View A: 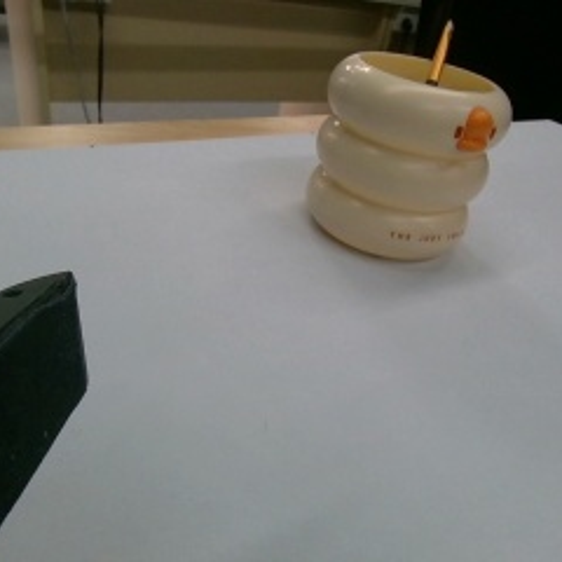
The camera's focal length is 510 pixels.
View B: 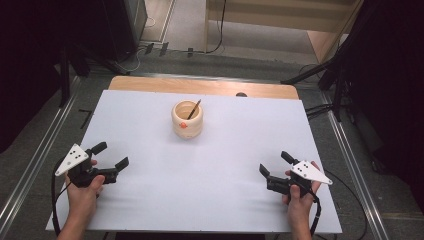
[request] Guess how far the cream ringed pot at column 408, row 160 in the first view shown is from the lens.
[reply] 26.5 cm from the camera.
